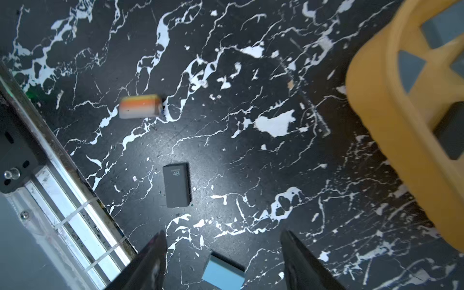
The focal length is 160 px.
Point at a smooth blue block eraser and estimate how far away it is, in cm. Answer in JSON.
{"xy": [221, 274], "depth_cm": 18.1}
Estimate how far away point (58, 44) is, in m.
0.19
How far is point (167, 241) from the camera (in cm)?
8.4
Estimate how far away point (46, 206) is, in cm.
20.6
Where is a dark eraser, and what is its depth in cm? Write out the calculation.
Position in the image: (174, 171)
Edges: (174, 164), (178, 207)
Size in pixels = sqrt((178 - 174)^2 + (207 - 164)^2) = 43 px
Actual size ≈ 4.5 cm
Distance from the camera = focal length * actual size / size in pixels = 160 * 4.5 / 43 = 16.7 cm
